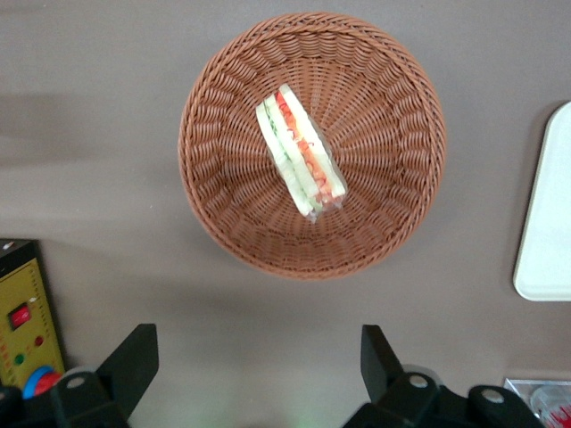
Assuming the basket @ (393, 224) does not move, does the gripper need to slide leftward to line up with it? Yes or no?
no

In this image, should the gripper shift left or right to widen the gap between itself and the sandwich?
left

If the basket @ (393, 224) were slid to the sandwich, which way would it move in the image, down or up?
up

